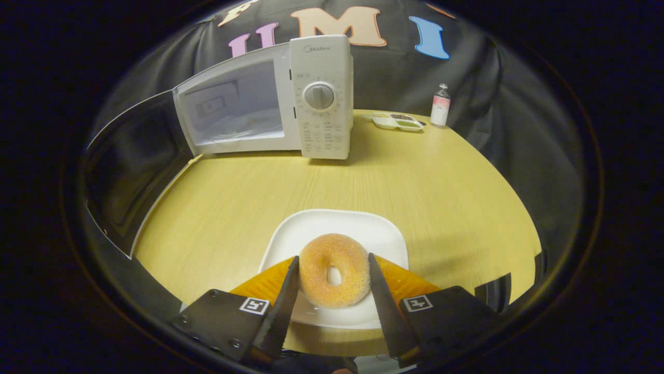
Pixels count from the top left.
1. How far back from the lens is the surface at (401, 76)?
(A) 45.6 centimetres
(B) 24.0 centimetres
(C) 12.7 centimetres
A
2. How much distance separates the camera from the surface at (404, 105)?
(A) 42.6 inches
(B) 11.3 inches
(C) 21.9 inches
C
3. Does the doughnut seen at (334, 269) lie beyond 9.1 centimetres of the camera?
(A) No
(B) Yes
B
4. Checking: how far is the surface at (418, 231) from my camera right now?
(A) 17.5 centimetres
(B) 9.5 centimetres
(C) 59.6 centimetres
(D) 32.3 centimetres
A
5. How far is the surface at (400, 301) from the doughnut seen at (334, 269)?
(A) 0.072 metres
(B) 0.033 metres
A
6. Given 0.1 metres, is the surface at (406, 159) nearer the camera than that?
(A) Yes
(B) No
B
